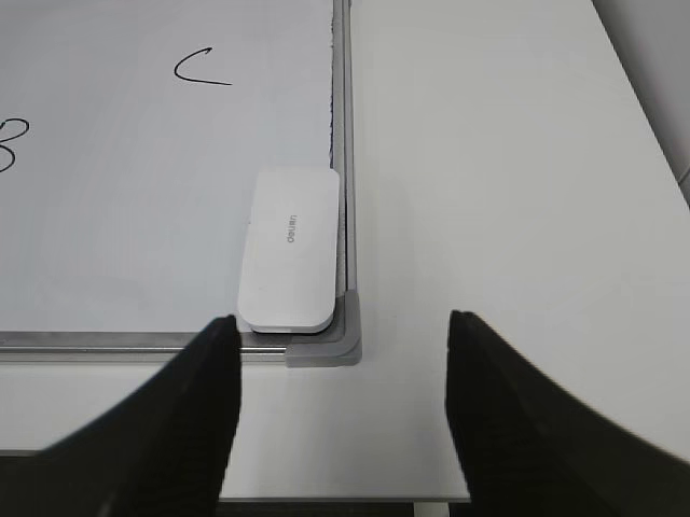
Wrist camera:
Operator: Which is nearer in depth, point column 26, row 382 or point column 113, row 63?
Robot: point column 26, row 382
Operator: Can you see whether point column 119, row 324 or point column 319, row 154 is farther from the camera?
Robot: point column 319, row 154
Operator: In the actual world, point column 113, row 63 is how far from point column 252, row 499, in cm?
Robot: roughly 43.0cm
Operator: Find the depth of point column 252, row 499. Measure in cm.
Robot: roughly 29.1cm
Operator: Does point column 418, row 234 lie farther from the camera than point column 652, row 497? Return a boolean.
Robot: true
Operator: How far does point column 319, row 154 sit from point column 418, row 234, in cm?
Robot: roughly 11.1cm
